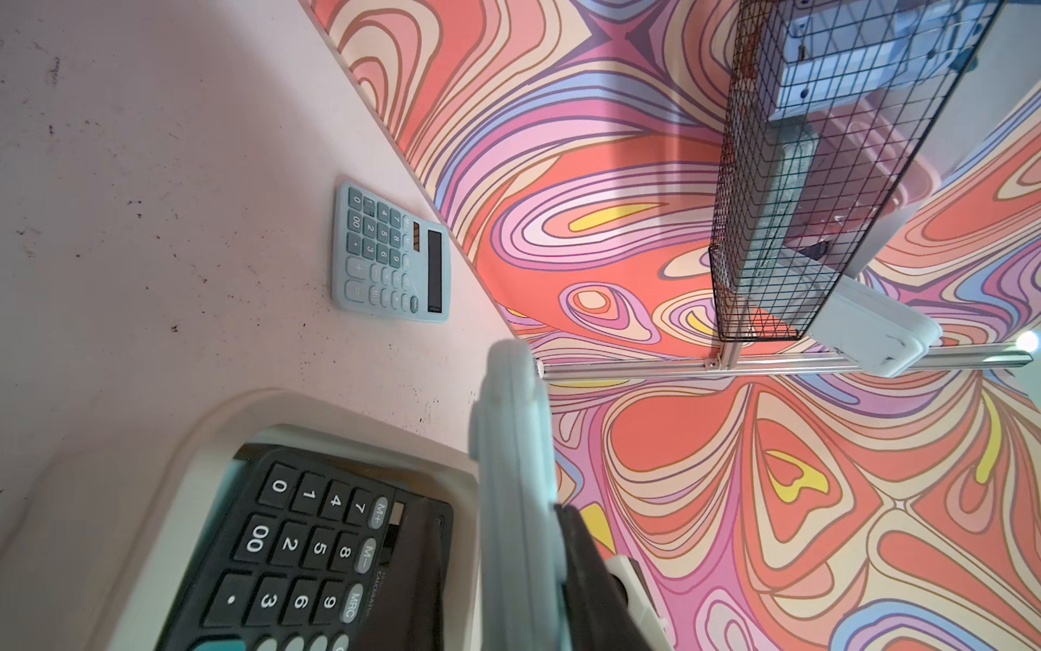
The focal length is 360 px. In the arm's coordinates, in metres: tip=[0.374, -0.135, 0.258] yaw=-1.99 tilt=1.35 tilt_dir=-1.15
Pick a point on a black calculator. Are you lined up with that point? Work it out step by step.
Black calculator: at (294, 557)
Where the gripper would land if it went straight down: (29, 500)
Gap right in the picture ≈ 0.057 m
Gap up in the picture ≈ -0.026 m
Picture right, in the arm's axes = (cos(yaw), sin(yaw)) = (cos(-1.99), sin(-1.99)) = (-0.407, -0.913)
Picture up, in the arm's axes = (-sin(yaw), cos(yaw)) = (0.913, -0.407)
Move = gap right × picture right + gap up × picture up = 0.057 × (-0.407, -0.913) + (-0.026) × (0.913, -0.407) = (-0.047, -0.041) m
Goal = tip + move = (0.374, -0.135) + (-0.047, -0.041) = (0.327, -0.176) m
Distance to move = √((-0.047)² + (-0.041)²) = 0.062 m
Lined up (within 0.02 m)? 0.062 ≥ 0.02, so no
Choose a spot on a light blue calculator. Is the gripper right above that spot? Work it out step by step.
Light blue calculator: at (392, 272)
Where the gripper would land if it went straight down: (29, 500)
Gap right in the picture ≈ 0.188 m
Gap up in the picture ≈ 0.195 m
Picture right, in the arm's axes = (cos(yaw), sin(yaw)) = (cos(-1.99), sin(-1.99)) = (-0.407, -0.913)
Picture up, in the arm's axes = (-sin(yaw), cos(yaw)) = (0.913, -0.407)
Move = gap right × picture right + gap up × picture up = 0.188 × (-0.407, -0.913) + 0.195 × (0.913, -0.407) = (0.102, -0.251) m
Goal = tip + move = (0.374, -0.135) + (0.102, -0.251) = (0.476, -0.386) m
Distance to move = √(0.102² + (-0.251)²) = 0.271 m
Lined up (within 0.02 m)? 0.271 ≥ 0.02, so no
